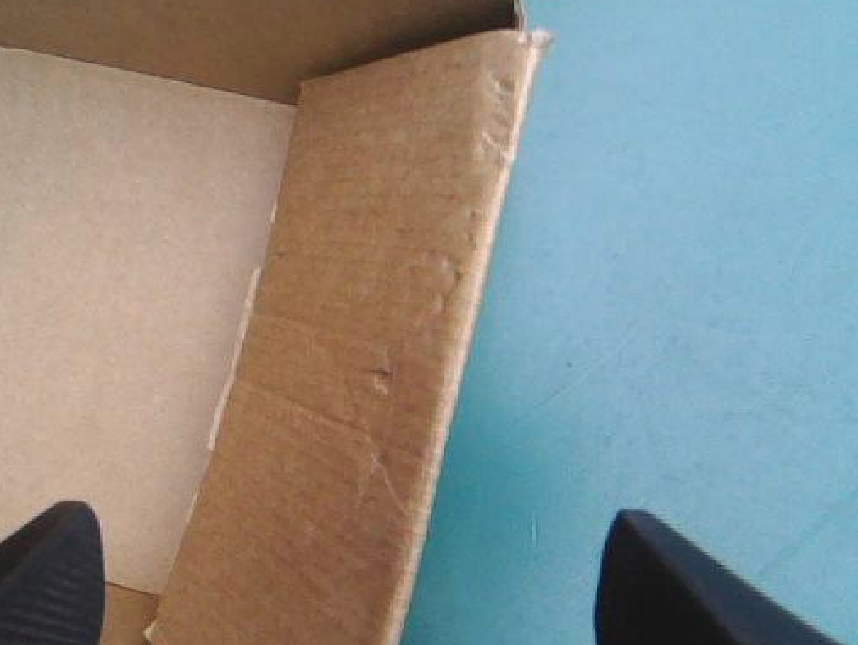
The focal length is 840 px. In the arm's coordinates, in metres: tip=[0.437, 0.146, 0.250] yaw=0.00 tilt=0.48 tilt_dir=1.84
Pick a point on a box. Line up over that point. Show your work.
Box: at (150, 235)
Where the gripper would land: (409, 488)
Gap right in the picture ≈ -0.092 m
Gap up in the picture ≈ 0.086 m
Picture right, in the arm's axes = (cos(yaw), sin(yaw)) = (cos(0.00), sin(0.00)) = (1.000, 0.000)
Picture up, in the arm's axes = (-sin(yaw), cos(yaw)) = (0.000, 1.000)
Move = gap right × picture right + gap up × picture up = -0.092 × (1.000, 0.000) + 0.086 × (0.000, 1.000) = (-0.092, 0.086) m
Goal = tip + move = (0.437, 0.146) + (-0.092, 0.086) = (0.345, 0.232) m
Distance to move = √((-0.092)² + 0.086²) = 0.126 m
Lined up already (within 0.02 m)? 0.126 ≥ 0.02, so no
